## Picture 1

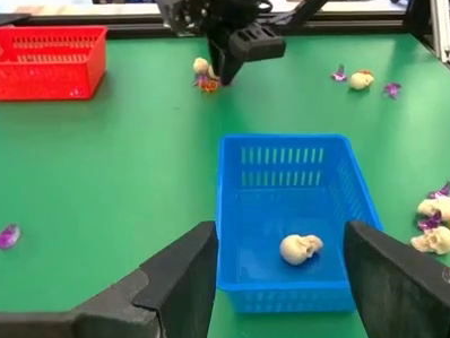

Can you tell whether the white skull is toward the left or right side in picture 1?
right
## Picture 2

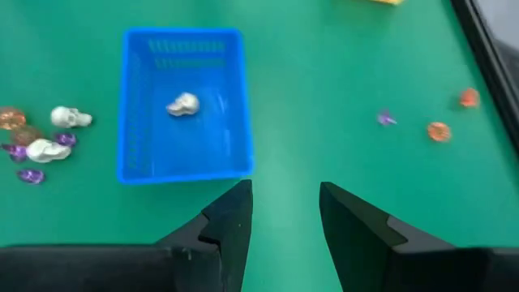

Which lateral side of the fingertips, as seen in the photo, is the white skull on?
left
